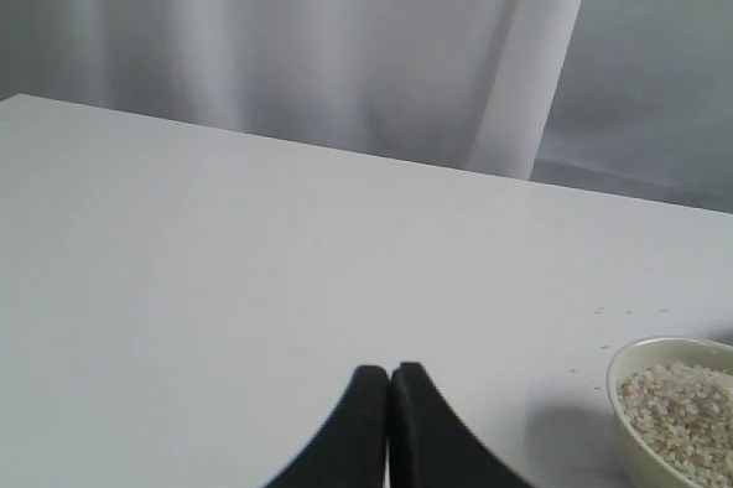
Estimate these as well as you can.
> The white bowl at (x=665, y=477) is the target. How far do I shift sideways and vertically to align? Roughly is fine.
right: 127 mm, then down: 116 mm
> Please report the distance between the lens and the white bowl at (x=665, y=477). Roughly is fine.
about 281 mm
